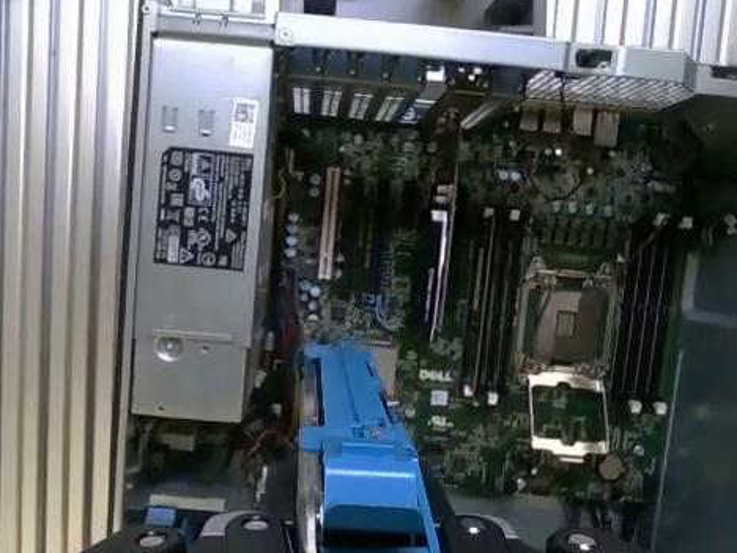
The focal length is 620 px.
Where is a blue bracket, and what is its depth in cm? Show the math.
Location: (375, 501)
Edge pixels: (323, 498), (425, 487)
Size in the image = √((425 - 323)² + (498 - 487)²) = 103 px
Physical size ≈ 2.0 cm
Depth = focal length × physical size / size in the image = 620 × 2.0 / 103 = 12.0 cm
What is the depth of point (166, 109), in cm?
33.6
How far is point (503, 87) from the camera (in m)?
0.37
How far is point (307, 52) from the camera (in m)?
0.34
